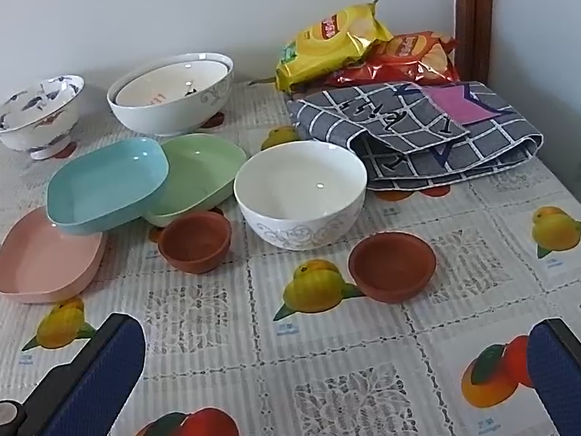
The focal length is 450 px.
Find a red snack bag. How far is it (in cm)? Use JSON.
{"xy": [414, 57], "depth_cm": 61.8}
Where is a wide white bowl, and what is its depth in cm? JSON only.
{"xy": [33, 123], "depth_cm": 52.4}
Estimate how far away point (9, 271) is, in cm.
39.0
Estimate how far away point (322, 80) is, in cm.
67.9
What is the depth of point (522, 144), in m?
0.477
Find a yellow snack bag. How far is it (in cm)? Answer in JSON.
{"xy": [337, 41], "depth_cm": 62.2}
